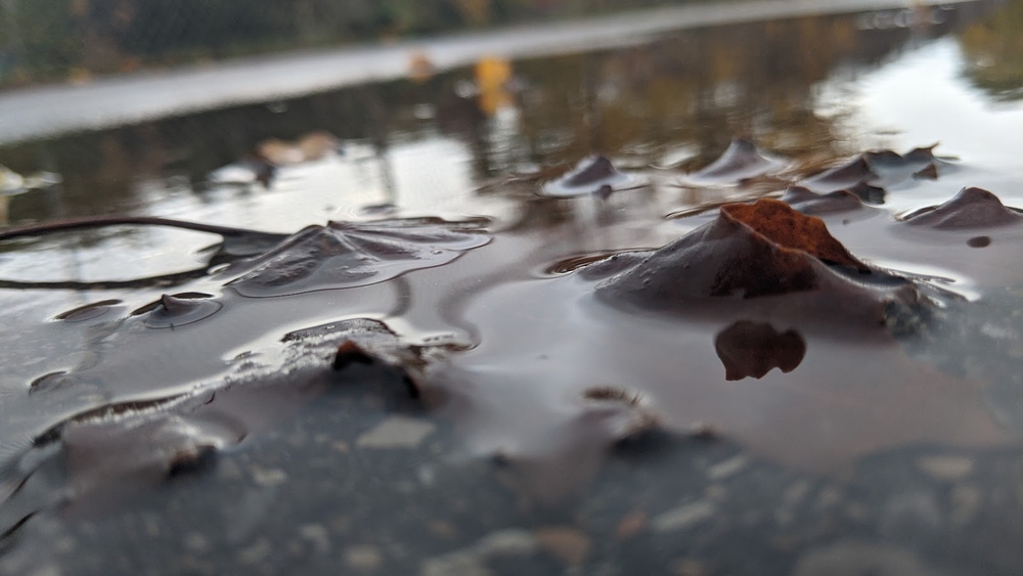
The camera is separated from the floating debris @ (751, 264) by 185mm.
